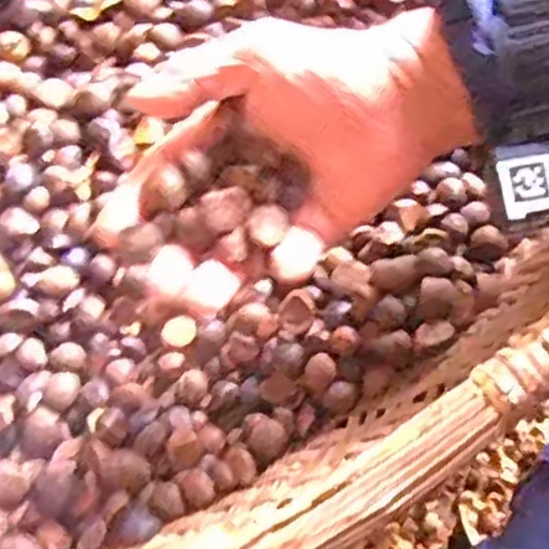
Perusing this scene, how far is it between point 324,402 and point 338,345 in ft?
0.093

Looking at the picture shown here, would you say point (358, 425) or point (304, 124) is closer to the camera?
point (304, 124)

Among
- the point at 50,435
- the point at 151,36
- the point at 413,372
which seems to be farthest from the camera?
the point at 151,36

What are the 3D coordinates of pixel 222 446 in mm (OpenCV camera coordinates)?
(-25, 84, 446)

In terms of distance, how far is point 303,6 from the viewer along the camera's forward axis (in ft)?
1.762

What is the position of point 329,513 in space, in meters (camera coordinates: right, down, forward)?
(0.020, 0.085, 0.325)

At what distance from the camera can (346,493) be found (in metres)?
0.329

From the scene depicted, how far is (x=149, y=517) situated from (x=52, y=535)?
43mm

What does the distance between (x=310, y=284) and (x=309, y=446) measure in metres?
0.083

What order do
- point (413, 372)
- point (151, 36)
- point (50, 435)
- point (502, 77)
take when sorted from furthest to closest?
point (151, 36) > point (50, 435) > point (413, 372) > point (502, 77)

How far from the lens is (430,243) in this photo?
1.435 ft

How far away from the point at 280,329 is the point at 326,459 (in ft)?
0.256

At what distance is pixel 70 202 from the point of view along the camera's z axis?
0.496 metres

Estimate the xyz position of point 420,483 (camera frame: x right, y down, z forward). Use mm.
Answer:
(54, 77, 329)

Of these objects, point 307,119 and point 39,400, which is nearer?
point 307,119

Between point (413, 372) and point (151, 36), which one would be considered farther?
point (151, 36)

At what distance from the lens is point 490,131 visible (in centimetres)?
36.9

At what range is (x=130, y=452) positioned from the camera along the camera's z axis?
0.439 meters

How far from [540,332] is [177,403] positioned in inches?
7.83

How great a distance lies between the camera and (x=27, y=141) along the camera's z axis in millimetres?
489

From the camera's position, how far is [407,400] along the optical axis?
1.328 feet

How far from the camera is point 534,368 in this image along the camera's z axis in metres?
0.335

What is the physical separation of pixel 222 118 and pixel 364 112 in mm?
66
